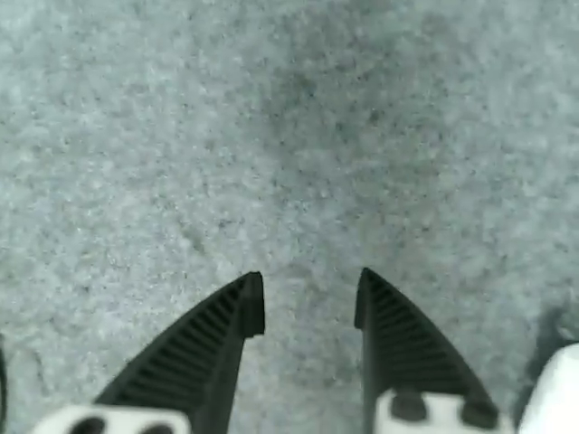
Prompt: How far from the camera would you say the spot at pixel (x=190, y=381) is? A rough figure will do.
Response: The spot at pixel (x=190, y=381) sits about 0.09 meters away.

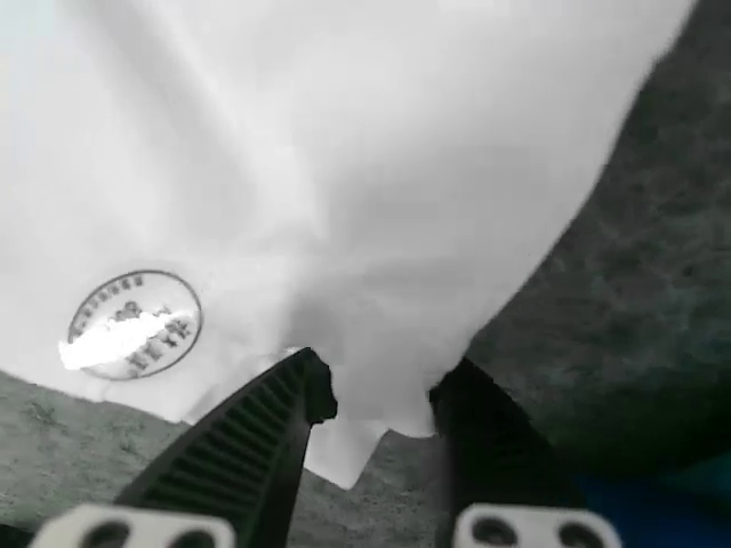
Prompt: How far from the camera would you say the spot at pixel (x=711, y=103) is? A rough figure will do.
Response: The spot at pixel (x=711, y=103) sits about 0.07 meters away.

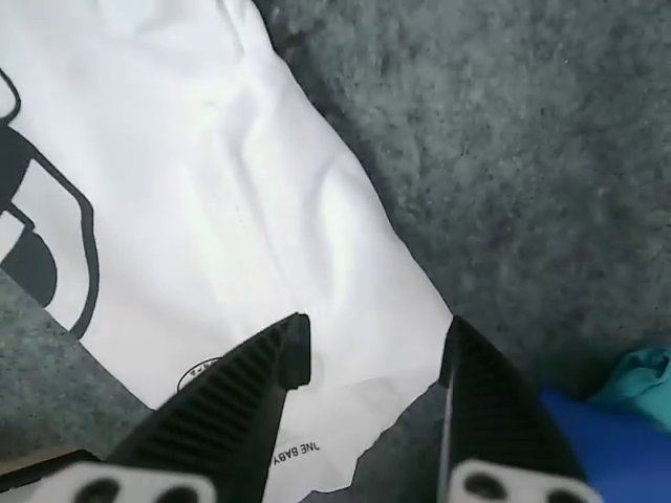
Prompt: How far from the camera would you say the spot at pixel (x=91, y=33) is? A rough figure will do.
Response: The spot at pixel (x=91, y=33) sits about 0.17 meters away.

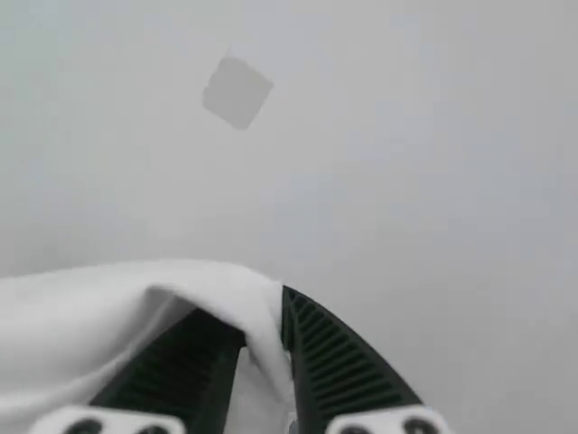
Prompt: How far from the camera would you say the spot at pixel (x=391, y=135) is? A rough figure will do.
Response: The spot at pixel (x=391, y=135) sits about 0.44 meters away.

